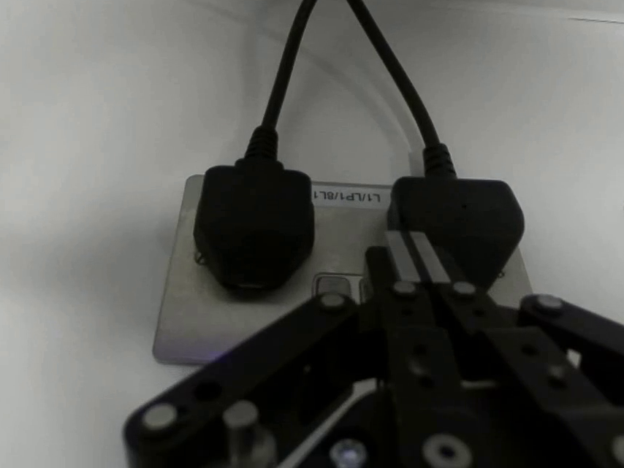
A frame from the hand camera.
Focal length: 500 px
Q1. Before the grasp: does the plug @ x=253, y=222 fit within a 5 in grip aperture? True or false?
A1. True

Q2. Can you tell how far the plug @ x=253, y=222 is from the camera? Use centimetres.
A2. 18.6 cm

